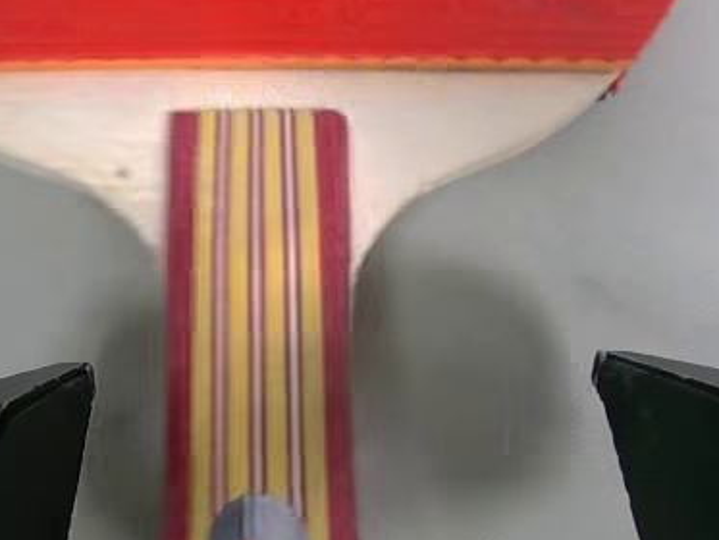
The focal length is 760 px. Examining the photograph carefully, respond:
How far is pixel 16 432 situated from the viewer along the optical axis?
7.2 cm

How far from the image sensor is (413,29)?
11.9 cm

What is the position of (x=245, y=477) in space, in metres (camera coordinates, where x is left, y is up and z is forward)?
(0.013, -0.024, 0.088)

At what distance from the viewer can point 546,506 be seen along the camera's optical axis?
0.372 feet

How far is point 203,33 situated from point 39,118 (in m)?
0.03

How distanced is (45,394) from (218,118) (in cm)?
4.6

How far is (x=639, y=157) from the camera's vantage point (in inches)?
5.27

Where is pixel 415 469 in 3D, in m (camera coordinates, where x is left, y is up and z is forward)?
(-0.008, -0.029, 0.112)

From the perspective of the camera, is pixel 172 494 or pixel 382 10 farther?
pixel 382 10

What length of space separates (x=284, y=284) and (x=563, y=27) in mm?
60

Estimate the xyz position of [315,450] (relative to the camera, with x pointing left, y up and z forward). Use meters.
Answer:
(0.005, -0.022, 0.091)

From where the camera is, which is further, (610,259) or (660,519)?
(610,259)

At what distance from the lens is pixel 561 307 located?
124 millimetres

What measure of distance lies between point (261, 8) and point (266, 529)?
3.01 inches

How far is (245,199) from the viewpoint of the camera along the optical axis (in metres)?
0.10

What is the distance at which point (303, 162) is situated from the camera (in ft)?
0.35

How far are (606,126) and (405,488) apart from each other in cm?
6.9

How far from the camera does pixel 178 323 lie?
0.313 ft

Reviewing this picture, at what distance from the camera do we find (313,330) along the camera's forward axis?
0.319 ft

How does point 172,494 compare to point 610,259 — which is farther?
point 610,259

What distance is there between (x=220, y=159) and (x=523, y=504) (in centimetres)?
6.6
